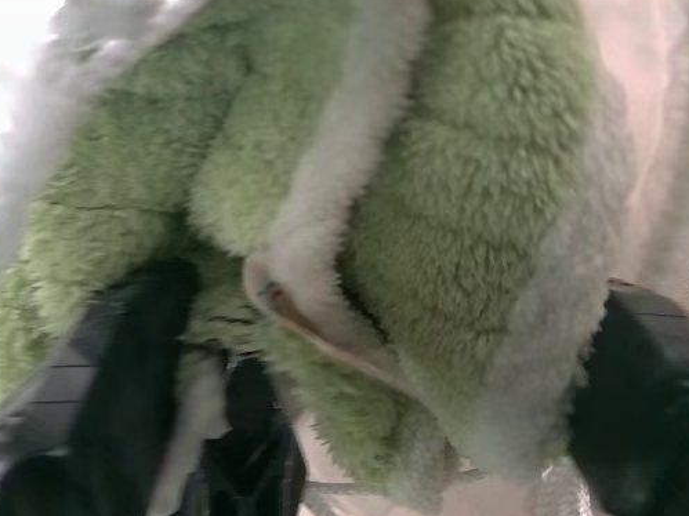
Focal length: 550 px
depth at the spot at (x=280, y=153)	7.1 cm.
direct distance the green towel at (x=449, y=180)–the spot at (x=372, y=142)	1.1 cm.
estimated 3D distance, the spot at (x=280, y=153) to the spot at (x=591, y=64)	3.8 cm.
